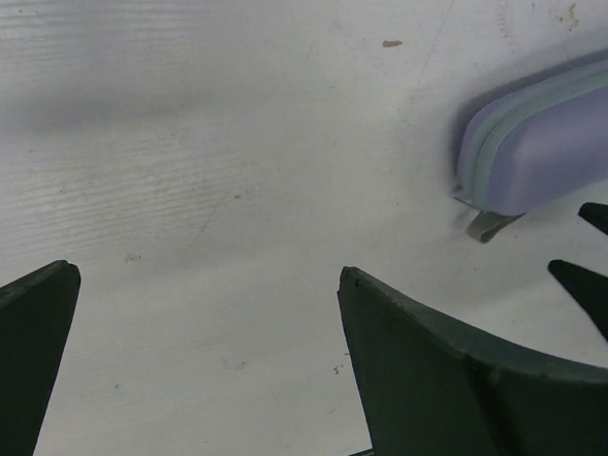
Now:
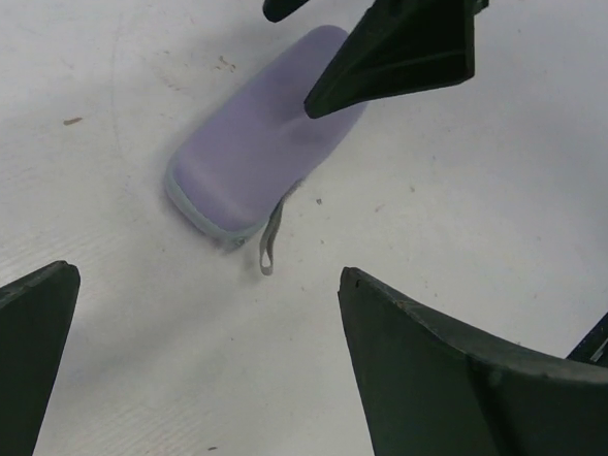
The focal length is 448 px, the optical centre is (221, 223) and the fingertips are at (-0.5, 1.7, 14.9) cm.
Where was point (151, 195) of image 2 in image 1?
[417, 150]
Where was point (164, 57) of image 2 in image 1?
out of view
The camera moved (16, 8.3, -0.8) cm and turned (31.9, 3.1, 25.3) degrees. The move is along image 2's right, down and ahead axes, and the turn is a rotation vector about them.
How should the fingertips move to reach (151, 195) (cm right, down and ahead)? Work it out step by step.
In image 1: (417, 150)
Lens distortion: small
With the camera's turn undone = (417, 150) rotated by (-31.9, -3.1, -25.3) degrees = (397, 325)
Disparity in x = 397 - 151 = 246 px
Pixels from centre = 397 - 221 = 176 px
Depth = (focal length * move right - pixels from centre * move ahead) / disparity = (448 * 16 - 176 * (-0.8)) / 246 = (7168 - (-140.8)) / 246 = 7308.8 / 246 = 29.7 cm
Right of the camera = (x - centre x) * depth / focal length = (151 - 221) * 29.7 / 448 = -4.6 cm
Down from the camera = (y - centre y) * depth / focal length = (195 - 223) * 29.7 / 448 = -1.9 cm
Offset = (right, down, depth) - fingertips = (-4.6, -1.9, 29.7) - (-0.5, 1.7, 14.9) = (-4.1, -3.6, 14.8) cm
Would closing now pinch that exact spot? no
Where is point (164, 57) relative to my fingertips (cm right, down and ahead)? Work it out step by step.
In image 1: out of view, so can't triangulate
Depth by eye ~ 32.9 cm
Right of the camera = (x - centre x) * depth / focal length = (164 - 221) * 32.9 / 448 = -4.2 cm
Down from the camera = (y - centre y) * depth / focal length = (57 - 223) * 32.9 / 448 = -12.2 cm
Offset = (right, down, depth) - fingertips = (-4.2, -12.2, 32.9) - (-0.5, 1.7, 14.9) = (-3.7, -13.9, 18.0) cm
Would closing now pinch that exact spot? no
